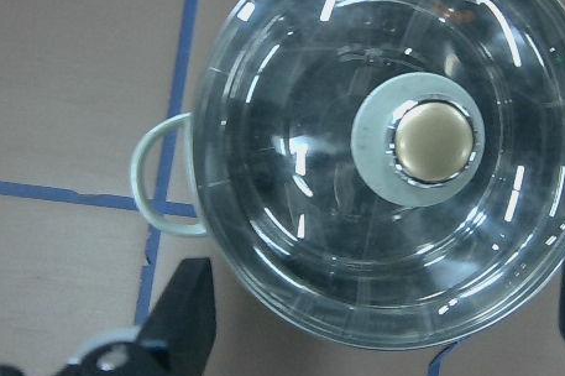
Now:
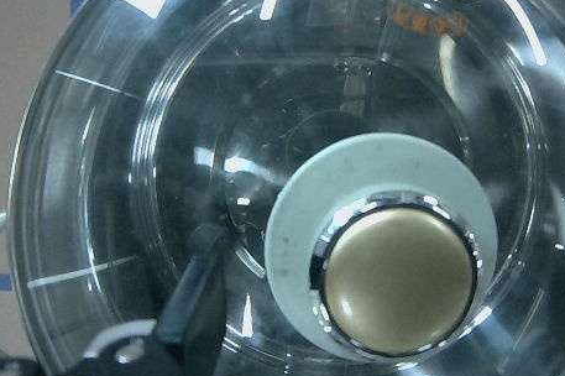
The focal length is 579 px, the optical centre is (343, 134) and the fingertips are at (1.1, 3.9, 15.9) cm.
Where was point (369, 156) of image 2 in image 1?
[416, 83]
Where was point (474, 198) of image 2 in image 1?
[473, 109]
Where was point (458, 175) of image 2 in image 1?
[466, 94]
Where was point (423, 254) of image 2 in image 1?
[450, 124]
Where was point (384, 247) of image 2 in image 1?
[429, 121]
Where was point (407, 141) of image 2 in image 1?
[437, 77]
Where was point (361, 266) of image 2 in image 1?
[415, 131]
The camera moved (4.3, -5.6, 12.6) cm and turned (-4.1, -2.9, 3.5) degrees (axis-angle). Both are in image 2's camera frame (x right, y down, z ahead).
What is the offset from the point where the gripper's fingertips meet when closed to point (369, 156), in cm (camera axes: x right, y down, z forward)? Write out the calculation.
Same point in image 1: (416, 83)
Lens distortion: small
Corrected for the turn = (416, 83) rotated by (4.1, 2.9, -3.5) degrees = (442, 35)
Disparity in y = 35 − 156 = -121 px
Pixels from centre = 35 − 134 = -99 px
Depth = (focal length × move down − pixels from centre × move ahead) ÷ disparity = (579 × (-5.6) − (-99) × 12.6) ÷ (-121) = (-3242.4 − (-1247.4)) ÷ (-121) = -1995 ÷ (-121) = 16.5 cm
Right of the camera = (x − centre x) × depth ÷ focal length = (369 − 343) × 16.5 ÷ 579 = 0.7 cm
Down from the camera = (y − centre y) × depth ÷ focal length = (156 − 134) × 16.5 ÷ 579 = 0.6 cm
Offset = (right, down, depth) − fingertips = (0.7, 0.6, 16.5) − (1.1, 3.9, 15.9) = (-0.4, -3.3, 0.6) cm
Between the fingers? no
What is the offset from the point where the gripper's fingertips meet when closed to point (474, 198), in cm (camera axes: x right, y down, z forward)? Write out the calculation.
Same point in image 1: (473, 109)
Lens distortion: small
Corrected for the turn = (473, 109) rotated by (4.1, 2.9, -3.5) degrees = (502, 58)
Disparity in y = 58 − 198 = -140 px
Pixels from centre = 58 − 134 = -76 px
Depth = (focal length × move down − pixels from centre × move ahead) ÷ disparity = (579 × (-5.6) − (-76) × 12.6) ÷ (-140) = (-3242.4 − (-957.6)) ÷ (-140) = -2284.8 ÷ (-140) = 16.3 cm
Right of the camera = (x − centre x) × depth ÷ focal length = (474 − 343) × 16.3 ÷ 579 = 3.7 cm
Down from the camera = (y − centre y) × depth ÷ focal length = (198 − 134) × 16.3 ÷ 579 = 1.8 cm
Offset = (right, down, depth) − fingertips = (3.7, 1.8, 16.3) − (1.1, 3.9, 15.9) = (2.6, -2.1, 0.4) cm
Between the fingers? no
